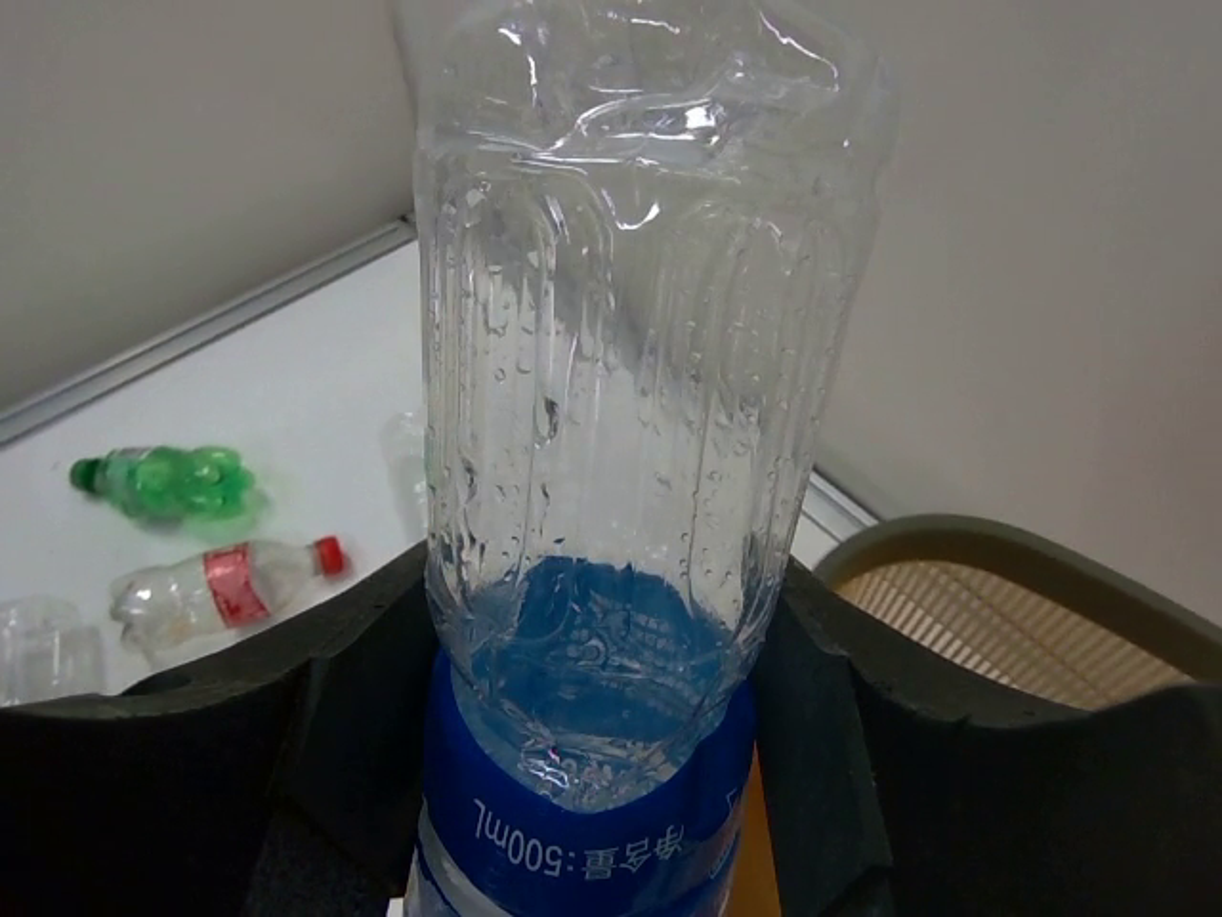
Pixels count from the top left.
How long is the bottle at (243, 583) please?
18.0 centimetres
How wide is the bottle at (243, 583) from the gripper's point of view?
5.9 centimetres
